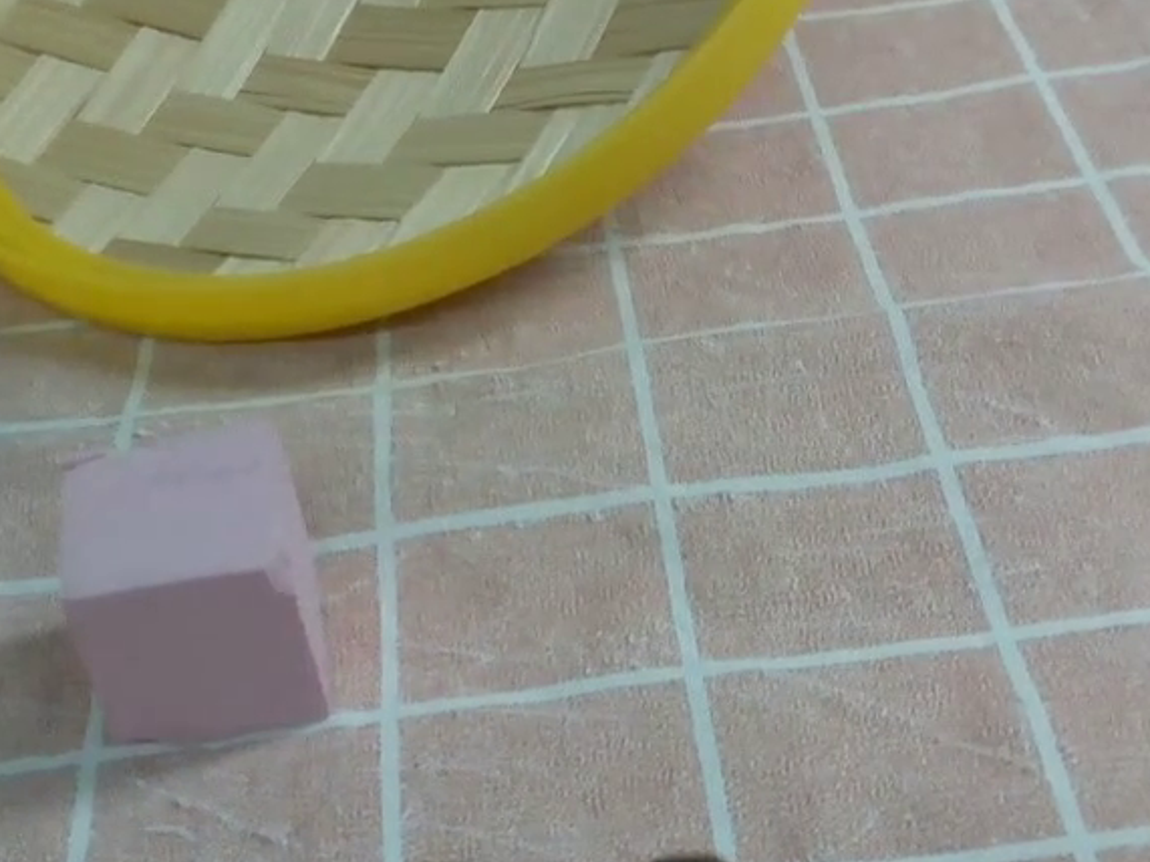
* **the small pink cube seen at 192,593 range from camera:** 26.4 cm.
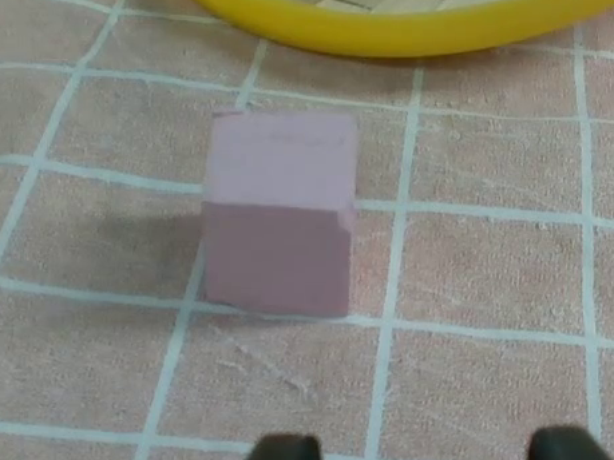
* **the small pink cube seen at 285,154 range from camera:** 27.5 cm.
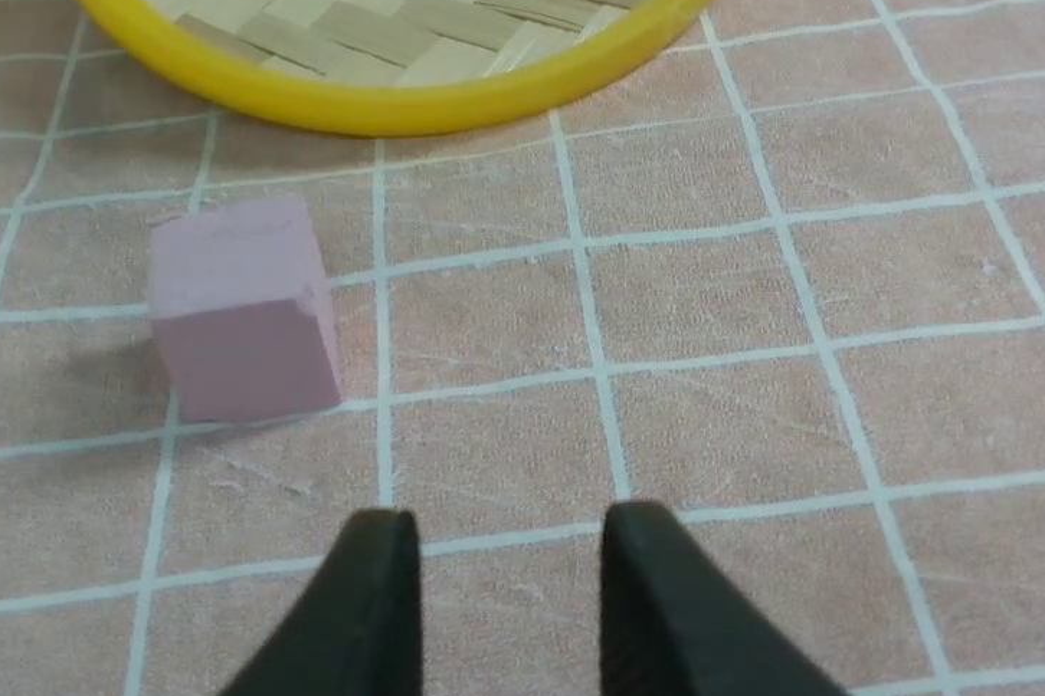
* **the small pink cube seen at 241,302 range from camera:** 26.3 cm.
